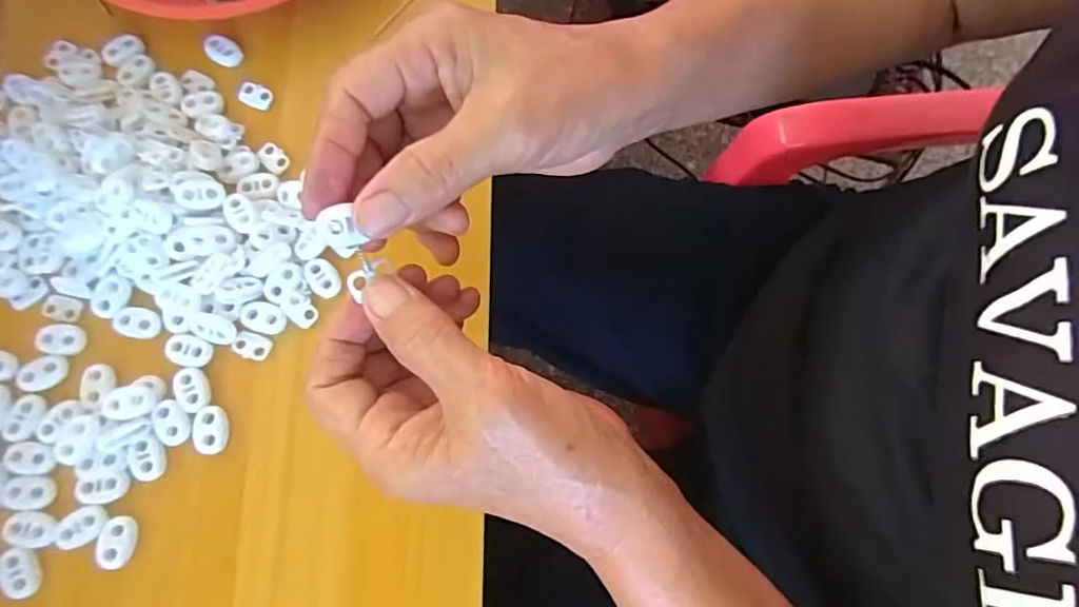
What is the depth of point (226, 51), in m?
0.34
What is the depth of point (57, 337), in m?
0.29
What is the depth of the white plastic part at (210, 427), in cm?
29.0
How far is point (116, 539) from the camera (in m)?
0.27
